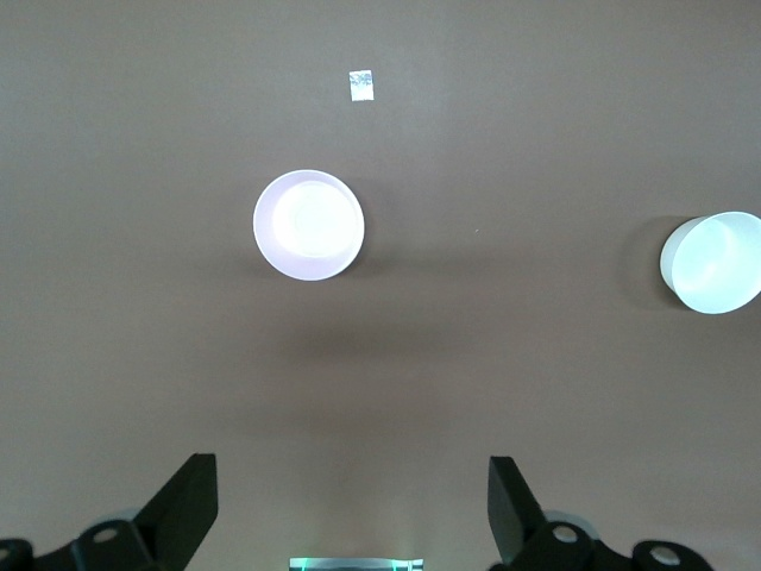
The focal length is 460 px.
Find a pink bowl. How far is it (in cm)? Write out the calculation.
Location: (308, 225)
Opposite edges: (308, 170), (308, 280)
Size in the image = 280 - 170 = 110 px
Physical size ≈ 12.1 cm
Distance = focal length · physical size / size in the image = 460 · 12.1 / 110 = 50.6 cm
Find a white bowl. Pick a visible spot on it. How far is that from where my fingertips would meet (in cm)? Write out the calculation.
Where the fingertips would meet: at (355, 464), depth ≈ 16.4 cm
White bowl: at (715, 262), depth ≈ 54.8 cm
Ahead = object depth - fingertip depth = 54.8 - 16.4 = 38.4 cm
Right of the fingertips ≈ 40.7 cm
Down from the fingertips ≈ -9.6 cm
Distance = √(ahead² + right² + down²) = √(38.4² + 40.7² + (-9.6)²) = 56.8 cm
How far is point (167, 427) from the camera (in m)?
0.604
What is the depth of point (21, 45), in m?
0.479
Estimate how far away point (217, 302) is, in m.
0.559
